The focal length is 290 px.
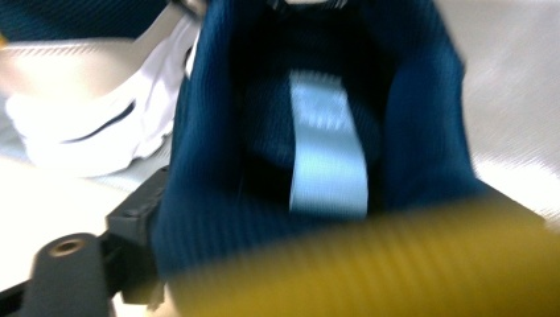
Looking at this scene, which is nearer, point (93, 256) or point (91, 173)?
point (93, 256)

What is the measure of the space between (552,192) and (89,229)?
0.233 m

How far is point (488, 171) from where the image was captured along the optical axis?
0.468 ft

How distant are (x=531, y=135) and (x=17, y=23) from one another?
234 millimetres

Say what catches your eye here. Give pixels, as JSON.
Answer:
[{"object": "shoe", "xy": [317, 132]}]

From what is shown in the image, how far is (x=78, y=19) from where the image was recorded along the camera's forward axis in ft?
0.367

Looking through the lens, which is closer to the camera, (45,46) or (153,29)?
(45,46)

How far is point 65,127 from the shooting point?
0.133 metres

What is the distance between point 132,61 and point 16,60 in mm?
41

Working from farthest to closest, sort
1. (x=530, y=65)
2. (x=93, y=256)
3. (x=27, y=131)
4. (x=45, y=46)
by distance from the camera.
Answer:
(x=530, y=65)
(x=27, y=131)
(x=45, y=46)
(x=93, y=256)

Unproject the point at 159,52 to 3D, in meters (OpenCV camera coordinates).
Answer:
(-0.061, -0.055, 0.145)

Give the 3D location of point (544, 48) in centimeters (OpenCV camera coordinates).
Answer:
(15.9, -6.6, 17.1)

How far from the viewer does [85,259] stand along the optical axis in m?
0.062

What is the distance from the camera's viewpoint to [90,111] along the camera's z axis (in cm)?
13.2

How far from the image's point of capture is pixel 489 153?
0.480 feet

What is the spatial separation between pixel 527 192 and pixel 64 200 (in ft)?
0.792

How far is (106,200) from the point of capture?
15.7cm

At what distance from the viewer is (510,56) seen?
170mm
